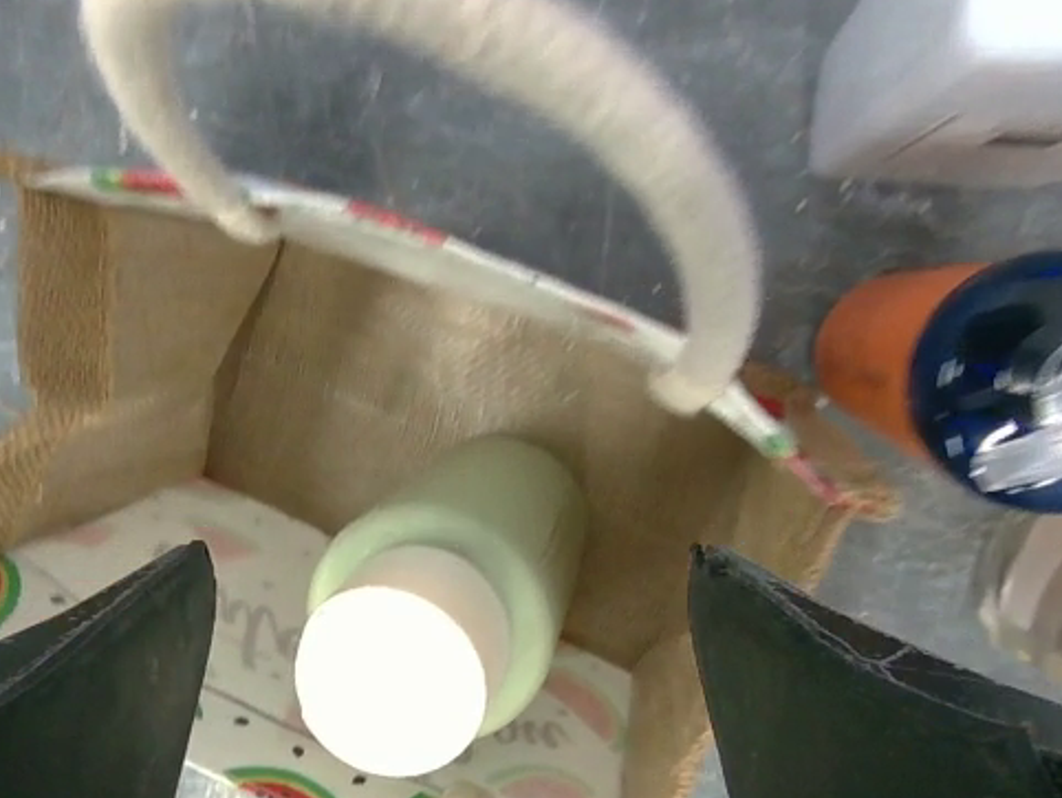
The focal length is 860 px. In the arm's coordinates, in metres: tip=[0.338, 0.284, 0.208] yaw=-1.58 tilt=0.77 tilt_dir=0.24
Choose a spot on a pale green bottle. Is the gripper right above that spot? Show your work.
Pale green bottle: pixel (441, 594)
Spot straight below the gripper: (565, 450)
Gap right in the picture ≈ -0.012 m
Gap up in the picture ≈ -0.017 m
Picture right, in the arm's axes = (cos(yaw), sin(yaw)) = (cos(-1.58), sin(-1.58)) = (-0.009, -1.000)
Picture up, in the arm's axes = (-sin(yaw), cos(yaw)) = (1.000, -0.009)
Move = gap right · picture right + gap up · picture up = -0.012 · (-0.009, -1.000) + (-0.017) · (1.000, -0.009) = (-0.017, 0.012) m
Goal = tip + move = (0.338, 0.284) + (-0.017, 0.012) = (0.321, 0.296) m
Length of the move = √((-0.017)² + 0.012²) = 0.021 m
Lined up (within 0.02 m)? 0.021 ≥ 0.02, so no
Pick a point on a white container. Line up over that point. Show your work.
White container: pixel (990, 65)
Spot straight below the gripper: (565, 450)
Gap right in the picture ≈ 0.090 m
Gap up in the picture ≈ 0.089 m
Picture right, in the arm's axes = (cos(yaw), sin(yaw)) = (cos(-1.58), sin(-1.58)) = (-0.009, -1.000)
Picture up, in the arm's axes = (-sin(yaw), cos(yaw)) = (1.000, -0.009)
Move = gap right · picture right + gap up · picture up = 0.090 · (-0.009, -1.000) + 0.089 · (1.000, -0.009) = (0.088, -0.091) m
Goal = tip + move = (0.338, 0.284) + (0.088, -0.091) = (0.426, 0.193) m
Length of the move = √(0.088² + (-0.091)²) = 0.127 m
Lined up to begin with (within 0.02 m)? 0.127 ≥ 0.02, so no
